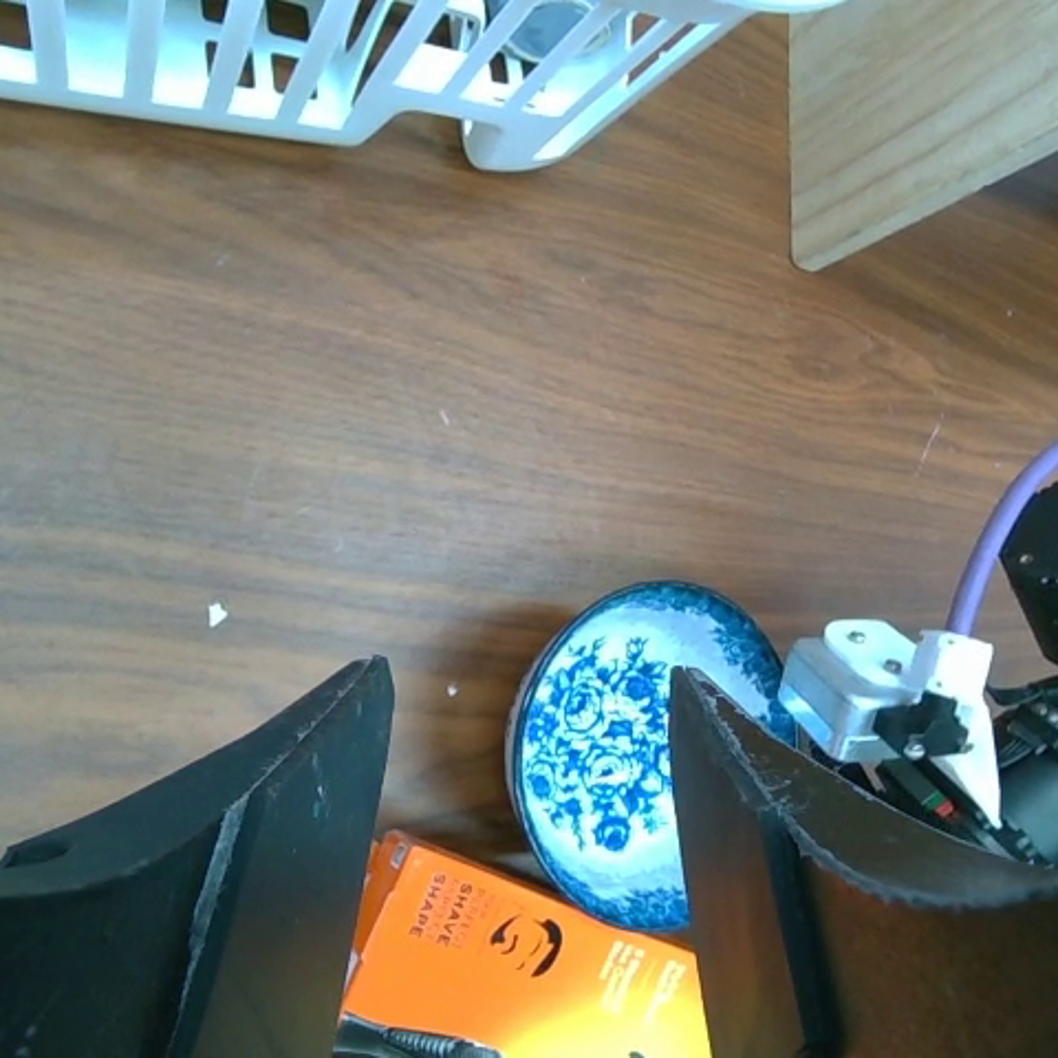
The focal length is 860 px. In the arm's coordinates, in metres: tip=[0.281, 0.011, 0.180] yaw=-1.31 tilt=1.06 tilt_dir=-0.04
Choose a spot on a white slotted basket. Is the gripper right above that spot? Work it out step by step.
White slotted basket: pixel (318, 71)
Going straight down, the gripper lands at: (313, 670)
Gap right in the image ≈ -0.022 m
Gap up in the image ≈ 0.174 m
Image right, in the arm's axes = (cos(yaw), sin(yaw)) = (cos(-1.31), sin(-1.31)) = (0.258, -0.966)
Image up, in the arm's axes = (-sin(yaw), cos(yaw)) = (0.966, 0.258)
Move = gap right × image right + gap up × image up = -0.022 × (0.258, -0.966) + 0.174 × (0.966, 0.258) = (0.162, 0.066) m
Goal = tip + move = (0.281, 0.011) + (0.162, 0.066) = (0.443, 0.077) m
Distance to move = √(0.162² + 0.066²) = 0.175 m
Lined up (within 0.02 m)? 0.175 ≥ 0.02, so no
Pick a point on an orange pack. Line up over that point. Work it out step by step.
Orange pack: pixel (479, 968)
Going straight down, the gripper lands at: (313, 670)
Gap right in the image ≈ 0.046 m
Gap up in the image ≈ -0.092 m
Image right, in the arm's axes = (cos(yaw), sin(yaw)) = (cos(-1.31), sin(-1.31)) = (0.258, -0.966)
Image up, in the arm's axes = (-sin(yaw), cos(yaw)) = (0.966, 0.258)
Move = gap right × image right + gap up × image up = 0.046 × (0.258, -0.966) + (-0.092) × (0.966, 0.258) = (-0.077, -0.068) m
Goal = tip + move = (0.281, 0.011) + (-0.077, -0.068) = (0.204, -0.057) m
Distance to move = √((-0.077)² + (-0.068)²) = 0.103 m
Lined up before moving (within 0.02 m)? 0.103 ≥ 0.02, so no
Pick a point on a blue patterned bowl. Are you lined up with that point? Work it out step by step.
Blue patterned bowl: pixel (587, 737)
Going straight down, the gripper lands at: (313, 670)
Gap right in the image ≈ 0.104 m
Gap up in the image ≈ -0.026 m
Image right, in the arm's axes = (cos(yaw), sin(yaw)) = (cos(-1.31), sin(-1.31)) = (0.258, -0.966)
Image up, in the arm's axes = (-sin(yaw), cos(yaw)) = (0.966, 0.258)
Move = gap right × image right + gap up × image up = 0.104 × (0.258, -0.966) + (-0.026) × (0.966, 0.258) = (0.002, -0.107) m
Goal = tip + move = (0.281, 0.011) + (0.002, -0.107) = (0.283, -0.096) m
Distance to move = √(0.002² + (-0.107)²) = 0.107 m
Lined up (within 0.02 m)? 0.107 ≥ 0.02, so no
